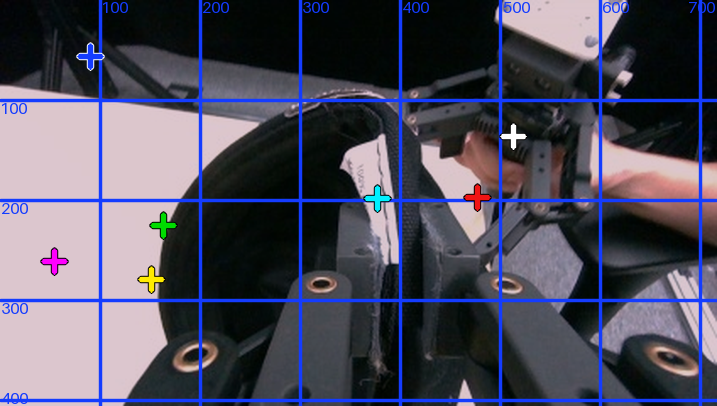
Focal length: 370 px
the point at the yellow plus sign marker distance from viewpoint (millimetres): 299
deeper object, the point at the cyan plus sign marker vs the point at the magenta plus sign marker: point at the magenta plus sign marker
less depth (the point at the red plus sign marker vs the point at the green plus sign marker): point at the green plus sign marker
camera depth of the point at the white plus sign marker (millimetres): 222
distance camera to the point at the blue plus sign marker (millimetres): 1274
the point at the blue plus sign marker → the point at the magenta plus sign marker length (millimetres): 1317
